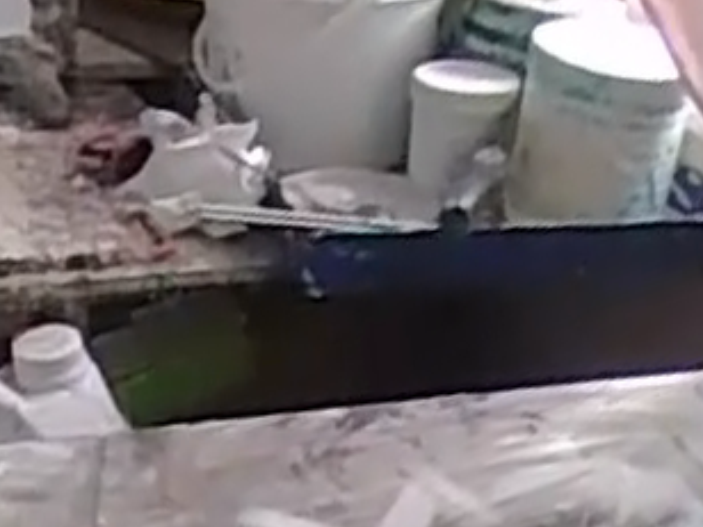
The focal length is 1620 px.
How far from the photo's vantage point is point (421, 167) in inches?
43.79

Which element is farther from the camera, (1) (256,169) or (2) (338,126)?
(2) (338,126)

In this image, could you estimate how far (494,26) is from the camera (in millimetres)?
1096

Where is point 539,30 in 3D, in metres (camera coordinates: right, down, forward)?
(0.122, -0.151, 1.057)

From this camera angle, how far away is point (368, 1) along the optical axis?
1.090 metres

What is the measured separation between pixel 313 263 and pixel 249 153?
0.103m

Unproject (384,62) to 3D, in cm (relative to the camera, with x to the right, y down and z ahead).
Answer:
(2.3, -14.3, 115.2)

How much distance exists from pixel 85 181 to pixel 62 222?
7.9 centimetres

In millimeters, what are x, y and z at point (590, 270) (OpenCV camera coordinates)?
(159, 4, 1088)

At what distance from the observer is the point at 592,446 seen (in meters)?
0.838

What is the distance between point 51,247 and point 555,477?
377 mm

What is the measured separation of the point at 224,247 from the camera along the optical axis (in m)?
1.041

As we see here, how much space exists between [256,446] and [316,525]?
3.36 inches

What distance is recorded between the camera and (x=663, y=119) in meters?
1.029

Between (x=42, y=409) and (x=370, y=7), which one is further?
(x=370, y=7)

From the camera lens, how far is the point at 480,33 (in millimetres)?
1104

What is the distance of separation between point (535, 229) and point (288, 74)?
0.708 feet

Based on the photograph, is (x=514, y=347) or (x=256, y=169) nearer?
(x=256, y=169)

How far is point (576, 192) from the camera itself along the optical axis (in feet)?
3.497

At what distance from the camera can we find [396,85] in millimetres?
1158

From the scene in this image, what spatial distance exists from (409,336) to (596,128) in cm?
23.0
